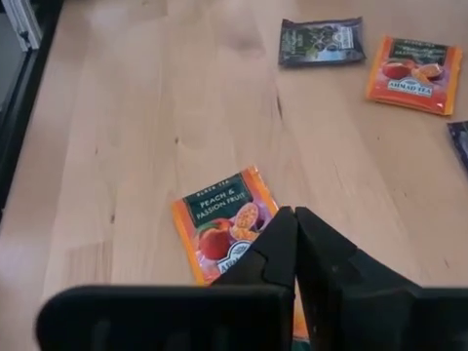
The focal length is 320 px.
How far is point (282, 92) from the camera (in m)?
0.269
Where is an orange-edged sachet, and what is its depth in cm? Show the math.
Pixel: (416, 66)
Opposite edges: (372, 68), (457, 82)
Size in pixels = sqrt((457 - 372)**2 + (82 - 68)**2) = 86 px
True size ~ 6.5 cm
Depth = focal length * true size / size in pixels = 320 * 6.5 / 86 = 24.2 cm
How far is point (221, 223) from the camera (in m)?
0.206
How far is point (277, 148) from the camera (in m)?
0.239
